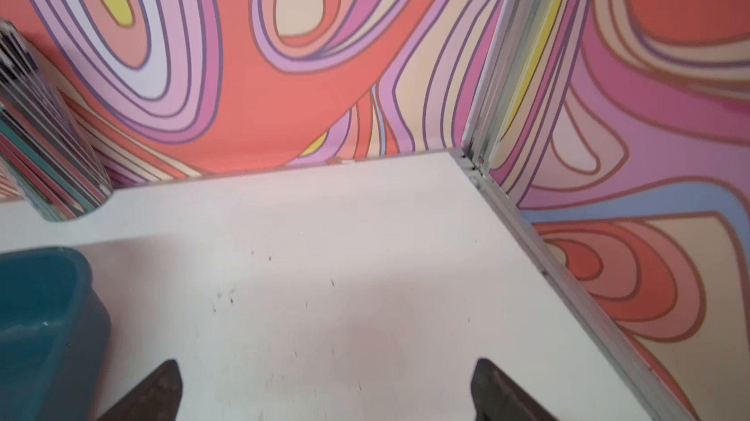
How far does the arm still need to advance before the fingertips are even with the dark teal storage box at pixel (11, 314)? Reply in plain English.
That'd be 12.4 cm.
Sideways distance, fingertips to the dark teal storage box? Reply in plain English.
That's 27.3 cm to the left.
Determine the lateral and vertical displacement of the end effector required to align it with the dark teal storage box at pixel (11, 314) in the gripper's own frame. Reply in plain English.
It's 27.3 cm to the left and 10.3 cm down.
